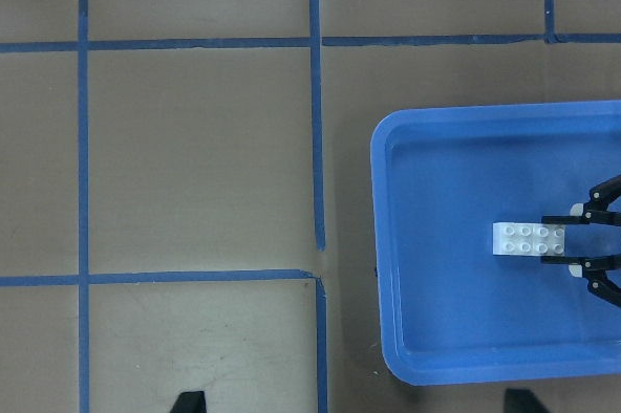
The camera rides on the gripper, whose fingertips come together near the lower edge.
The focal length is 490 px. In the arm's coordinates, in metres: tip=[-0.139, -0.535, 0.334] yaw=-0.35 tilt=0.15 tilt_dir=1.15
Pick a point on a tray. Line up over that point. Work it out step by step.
Tray: at (469, 316)
Where the gripper would land: (329, 292)
Gap right in the picture ~ 0.142 m
Gap up in the picture ~ -0.026 m
Picture right, in the arm's axes = (cos(yaw), sin(yaw)) = (cos(-0.35), sin(-0.35)) = (0.939, -0.343)
Picture up, in the arm's axes = (-sin(yaw), cos(yaw)) = (0.343, 0.939)
Move = gap right * picture right + gap up * picture up = 0.142 * (0.939, -0.343) + (-0.026) * (0.343, 0.939) = (0.124, -0.073) m
New position = tip + move = (-0.139, -0.535) + (0.124, -0.073) = (-0.015, -0.608) m
Length of the move = sqrt(0.124**2 + (-0.073)**2) = 0.144 m
Lined up before the move (within 0.02 m)? 0.144 >= 0.02, so no
